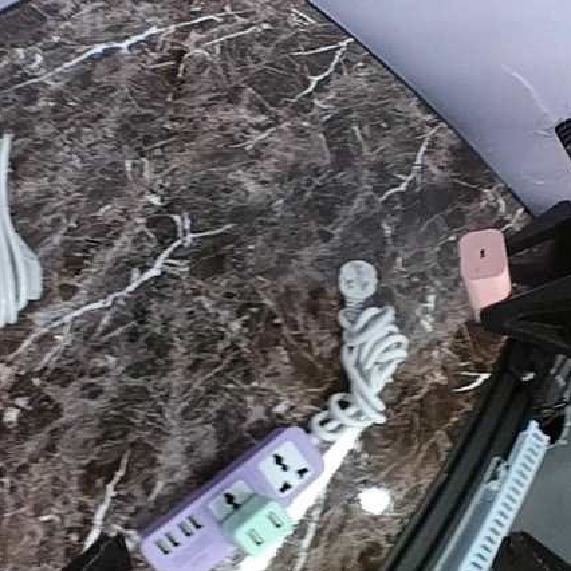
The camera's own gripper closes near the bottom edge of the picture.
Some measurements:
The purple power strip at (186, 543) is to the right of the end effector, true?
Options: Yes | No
No
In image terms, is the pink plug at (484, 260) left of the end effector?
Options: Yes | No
No
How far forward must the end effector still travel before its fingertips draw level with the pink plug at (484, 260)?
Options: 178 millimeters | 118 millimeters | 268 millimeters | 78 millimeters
178 millimeters
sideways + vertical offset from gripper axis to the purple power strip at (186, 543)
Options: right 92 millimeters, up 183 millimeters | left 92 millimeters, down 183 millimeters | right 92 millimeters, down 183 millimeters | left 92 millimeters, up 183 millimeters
left 92 millimeters, down 183 millimeters
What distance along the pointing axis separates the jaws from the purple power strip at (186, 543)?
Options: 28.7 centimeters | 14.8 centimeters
14.8 centimeters
